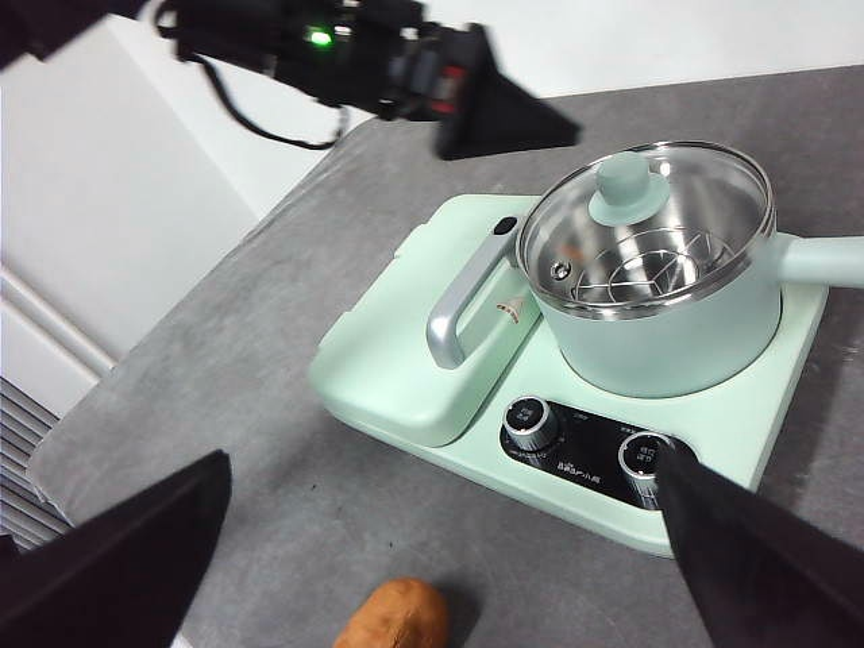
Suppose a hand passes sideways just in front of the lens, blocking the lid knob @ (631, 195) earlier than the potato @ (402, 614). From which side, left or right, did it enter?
right

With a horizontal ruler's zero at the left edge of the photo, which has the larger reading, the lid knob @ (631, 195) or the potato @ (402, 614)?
the lid knob

